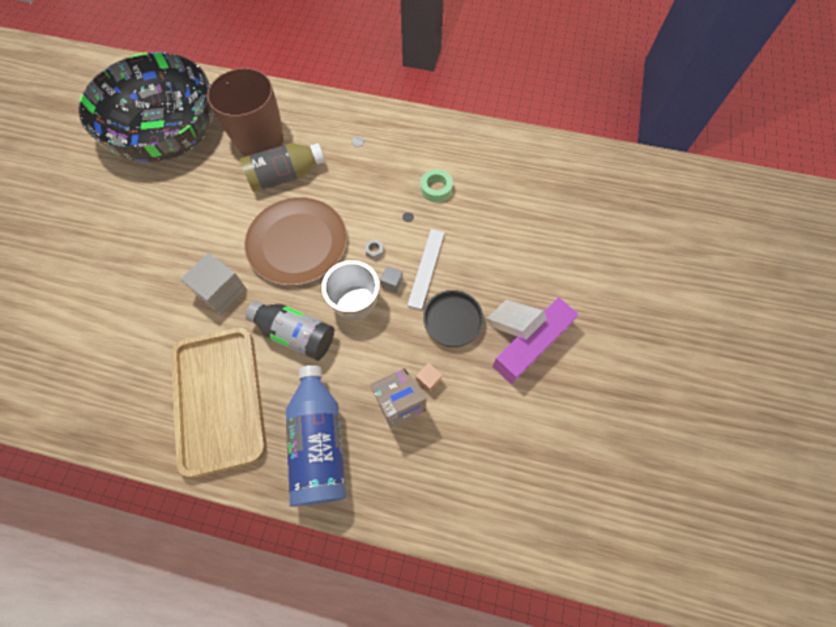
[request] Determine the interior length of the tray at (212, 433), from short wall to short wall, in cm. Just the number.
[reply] 17.0
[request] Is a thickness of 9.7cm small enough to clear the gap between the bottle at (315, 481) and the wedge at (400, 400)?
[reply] No.
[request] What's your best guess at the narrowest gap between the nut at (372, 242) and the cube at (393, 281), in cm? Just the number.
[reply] 3.0
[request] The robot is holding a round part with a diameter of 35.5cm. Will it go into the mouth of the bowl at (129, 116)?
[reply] No.
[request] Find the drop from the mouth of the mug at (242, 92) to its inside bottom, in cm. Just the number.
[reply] 10.1
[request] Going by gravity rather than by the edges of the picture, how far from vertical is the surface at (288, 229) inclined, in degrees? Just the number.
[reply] 90
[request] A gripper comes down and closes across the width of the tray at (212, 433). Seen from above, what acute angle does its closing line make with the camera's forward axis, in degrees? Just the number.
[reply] 76
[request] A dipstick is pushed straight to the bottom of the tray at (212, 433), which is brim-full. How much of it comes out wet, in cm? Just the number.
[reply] 1.1
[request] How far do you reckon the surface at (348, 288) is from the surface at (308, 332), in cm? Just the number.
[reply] 10.6
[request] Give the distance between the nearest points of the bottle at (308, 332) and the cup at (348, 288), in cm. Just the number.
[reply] 1.9
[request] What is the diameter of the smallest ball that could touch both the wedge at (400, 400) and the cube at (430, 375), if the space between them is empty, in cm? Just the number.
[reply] 0.6
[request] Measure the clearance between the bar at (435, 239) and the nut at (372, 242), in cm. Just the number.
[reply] 5.9
